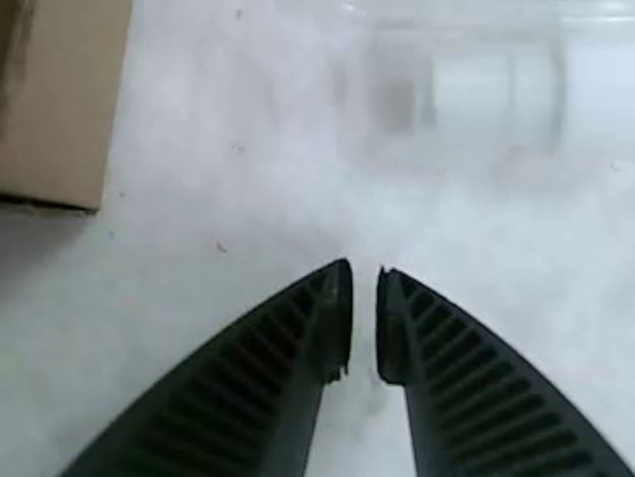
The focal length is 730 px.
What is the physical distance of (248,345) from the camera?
0.372 feet

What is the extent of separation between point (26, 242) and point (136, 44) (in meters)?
0.04

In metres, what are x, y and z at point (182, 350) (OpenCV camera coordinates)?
(-0.025, 0.021, 0.143)

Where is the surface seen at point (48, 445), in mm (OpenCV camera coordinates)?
(-48, 37, 142)

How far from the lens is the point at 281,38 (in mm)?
144

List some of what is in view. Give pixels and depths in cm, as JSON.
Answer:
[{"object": "box", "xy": [22, 15], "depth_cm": 9.0}]

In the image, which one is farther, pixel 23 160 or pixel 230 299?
pixel 230 299

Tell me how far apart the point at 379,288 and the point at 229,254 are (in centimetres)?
3.1

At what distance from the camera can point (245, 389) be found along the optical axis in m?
0.10

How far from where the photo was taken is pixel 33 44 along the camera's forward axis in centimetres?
9.4

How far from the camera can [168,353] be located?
5.63 inches

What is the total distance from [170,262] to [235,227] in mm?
14

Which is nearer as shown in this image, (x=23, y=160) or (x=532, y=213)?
(x=23, y=160)

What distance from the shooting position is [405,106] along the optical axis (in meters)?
0.14

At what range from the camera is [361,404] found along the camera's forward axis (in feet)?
0.46

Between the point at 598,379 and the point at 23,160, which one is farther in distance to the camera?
the point at 598,379

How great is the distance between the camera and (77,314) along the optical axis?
0.14 metres

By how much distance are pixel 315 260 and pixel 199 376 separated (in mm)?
43
